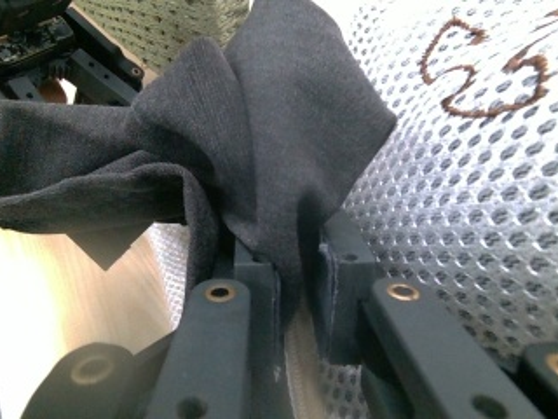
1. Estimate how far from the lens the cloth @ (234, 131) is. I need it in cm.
The depth is 8 cm.
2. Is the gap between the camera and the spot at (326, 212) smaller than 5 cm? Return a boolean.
false
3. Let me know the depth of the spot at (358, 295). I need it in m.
0.08 m, roughly.
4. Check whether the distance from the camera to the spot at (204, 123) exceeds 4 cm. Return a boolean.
true
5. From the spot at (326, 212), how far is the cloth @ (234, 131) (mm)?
Somewhere around 28 mm.
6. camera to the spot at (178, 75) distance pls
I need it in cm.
8 cm.
